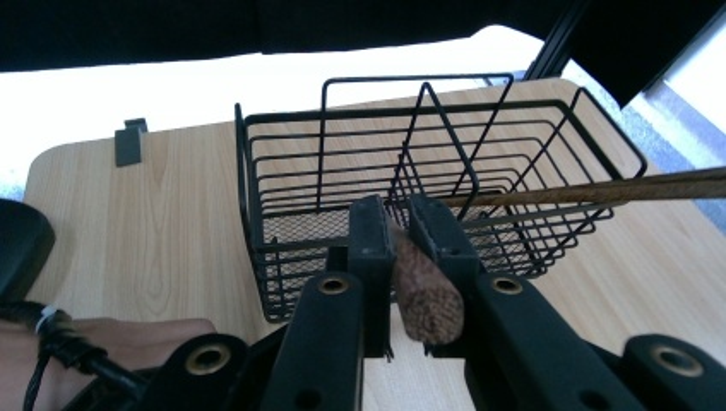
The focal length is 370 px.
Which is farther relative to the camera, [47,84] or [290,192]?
[47,84]

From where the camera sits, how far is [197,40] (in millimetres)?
1041

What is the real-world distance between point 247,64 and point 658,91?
5.498ft

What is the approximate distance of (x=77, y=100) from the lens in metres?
1.099

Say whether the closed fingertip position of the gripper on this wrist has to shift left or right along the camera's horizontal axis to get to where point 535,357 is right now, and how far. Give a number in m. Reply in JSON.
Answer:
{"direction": "right", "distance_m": 0.016}

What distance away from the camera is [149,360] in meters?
0.164

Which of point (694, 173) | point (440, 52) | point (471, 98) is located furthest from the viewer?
point (440, 52)

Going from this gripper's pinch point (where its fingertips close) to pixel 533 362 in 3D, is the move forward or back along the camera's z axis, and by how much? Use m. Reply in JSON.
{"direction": "back", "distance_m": 0.059}

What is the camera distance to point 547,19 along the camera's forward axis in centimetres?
130.6

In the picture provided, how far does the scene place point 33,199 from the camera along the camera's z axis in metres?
0.301

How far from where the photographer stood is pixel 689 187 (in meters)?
0.166

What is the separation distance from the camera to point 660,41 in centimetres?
102.9

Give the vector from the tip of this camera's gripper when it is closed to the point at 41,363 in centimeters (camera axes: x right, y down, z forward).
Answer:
(-13.3, 5.3, 3.1)

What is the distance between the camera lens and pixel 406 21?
1215 mm

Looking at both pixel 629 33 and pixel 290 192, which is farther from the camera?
pixel 629 33

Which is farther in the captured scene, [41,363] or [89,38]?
[89,38]

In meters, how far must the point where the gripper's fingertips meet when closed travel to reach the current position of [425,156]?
0.271

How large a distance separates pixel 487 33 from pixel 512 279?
4.911ft

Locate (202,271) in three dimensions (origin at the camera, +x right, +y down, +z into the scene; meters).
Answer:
(-0.121, 0.050, 0.282)

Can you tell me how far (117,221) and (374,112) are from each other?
23.1 centimetres

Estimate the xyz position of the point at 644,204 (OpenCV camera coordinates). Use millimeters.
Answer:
(283, -2, 368)

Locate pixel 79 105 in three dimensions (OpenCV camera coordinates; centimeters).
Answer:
(-85.0, -30.4, 111.1)

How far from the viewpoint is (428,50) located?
133.1 centimetres

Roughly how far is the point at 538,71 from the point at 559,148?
116.3 centimetres

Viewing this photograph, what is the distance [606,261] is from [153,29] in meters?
1.127

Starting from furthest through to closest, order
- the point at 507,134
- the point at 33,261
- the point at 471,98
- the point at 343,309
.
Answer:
the point at 471,98 → the point at 507,134 → the point at 33,261 → the point at 343,309

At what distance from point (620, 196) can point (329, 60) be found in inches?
46.57
